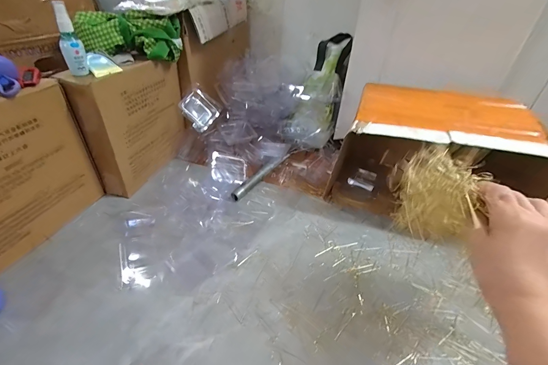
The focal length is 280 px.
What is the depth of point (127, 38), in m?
0.590
